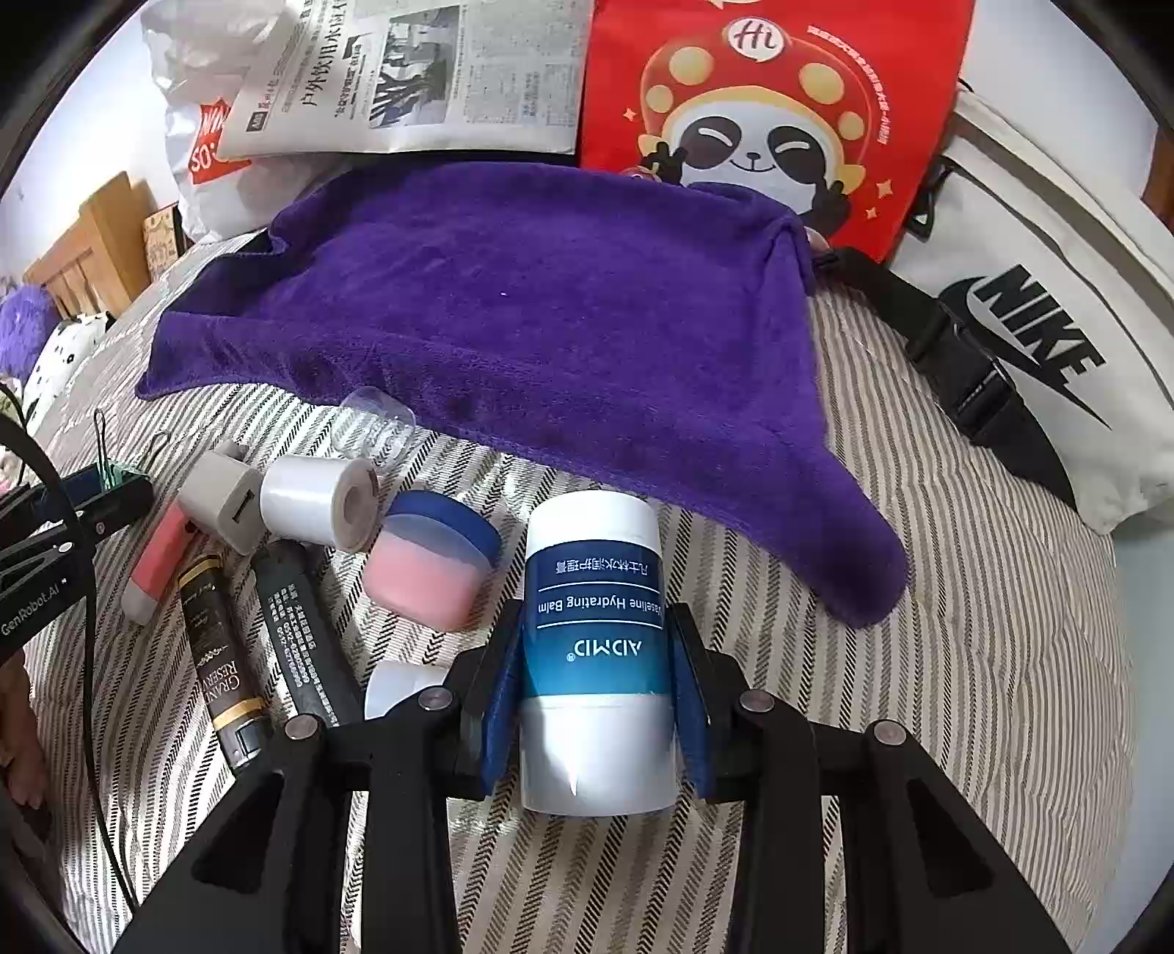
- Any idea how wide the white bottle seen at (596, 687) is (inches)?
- Roughly 1.2 in
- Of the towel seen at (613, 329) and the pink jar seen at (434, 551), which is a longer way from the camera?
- The towel
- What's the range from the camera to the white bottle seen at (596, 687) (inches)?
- Roughly 3.3 in
